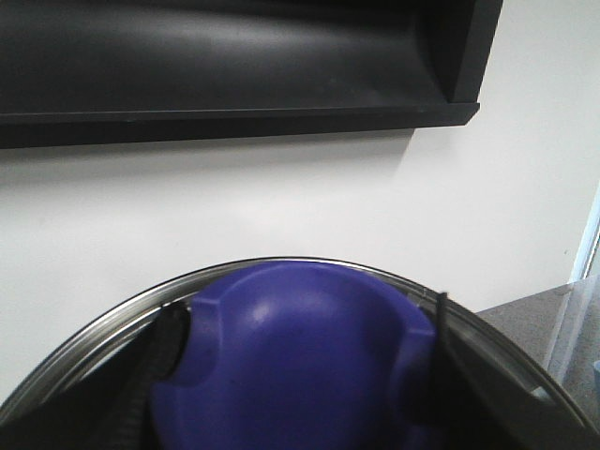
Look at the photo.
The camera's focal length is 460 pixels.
distant one of the spot at pixel (107, 333), the spot at pixel (52, 131) = The spot at pixel (52, 131).
closest to lens, the spot at pixel (61, 14) or the spot at pixel (157, 217) = The spot at pixel (61, 14).
camera-to-spot at pixel (428, 206) distance = 54.7 cm.
extra depth of the spot at pixel (566, 173) over the spot at pixel (278, 234) = 19.3 cm.
3D distance between the spot at pixel (61, 14) and the spot at pixel (52, 131) = 7.7 cm.
d(the spot at pixel (566, 173), the spot at pixel (428, 206)) = 24.8 cm.
the spot at pixel (107, 333) ↔ the spot at pixel (278, 234) distance = 30.6 cm.
